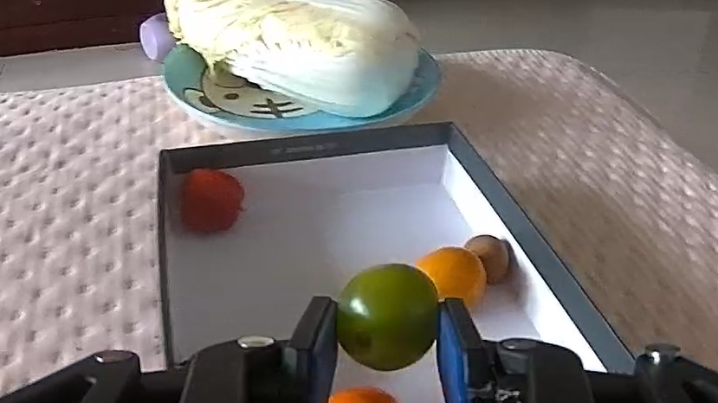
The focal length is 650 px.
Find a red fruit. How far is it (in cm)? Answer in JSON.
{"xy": [209, 203], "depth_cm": 33.4}
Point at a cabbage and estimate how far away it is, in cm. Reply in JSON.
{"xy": [344, 55], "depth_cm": 42.0}
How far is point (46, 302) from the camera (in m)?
0.29
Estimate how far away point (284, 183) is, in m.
0.37
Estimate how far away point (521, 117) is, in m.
0.49
